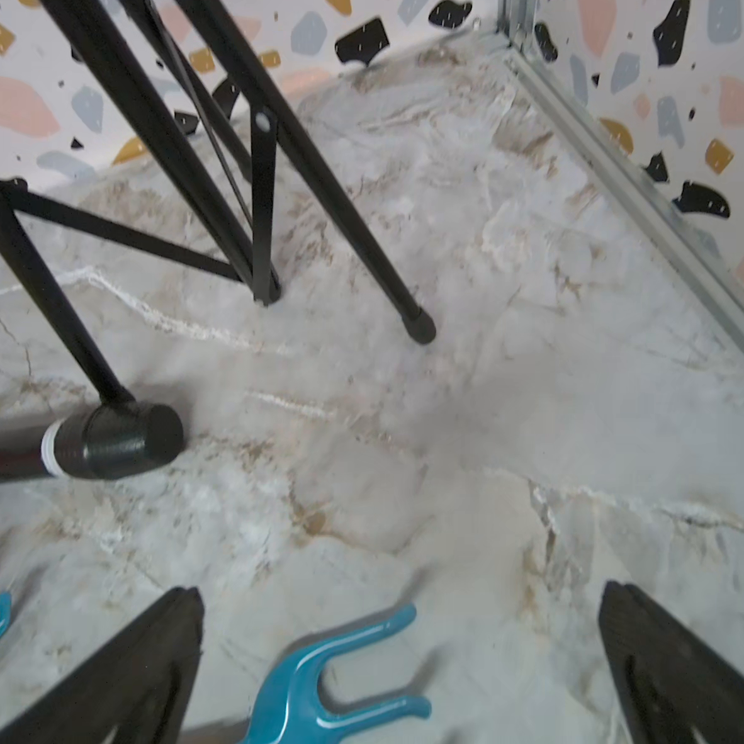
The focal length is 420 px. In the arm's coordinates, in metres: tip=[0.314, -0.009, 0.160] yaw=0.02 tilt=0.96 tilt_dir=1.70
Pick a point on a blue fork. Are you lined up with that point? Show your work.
Blue fork: pixel (290, 718)
Going straight down, the gripper lands at: (451, 608)
Error right in the image ~ -0.080 m
Error up in the image ~ -0.044 m
Image right, in the arm's axes = (cos(yaw), sin(yaw)) = (cos(0.02), sin(0.02)) = (1.000, 0.020)
Image up, in the arm's axes = (-sin(yaw), cos(yaw)) = (-0.020, 1.000)
Move = error right * image right + error up * image up = -0.080 * (1.000, 0.020) + (-0.044) * (-0.020, 1.000) = (-0.079, -0.046) m
New position = tip + move = (0.314, -0.009) + (-0.079, -0.046) = (0.235, -0.055) m
Length of the move = sqrt((-0.079)**2 + (-0.046)**2) = 0.091 m
Lined up (within 0.02 m)? 0.091 >= 0.02, so no
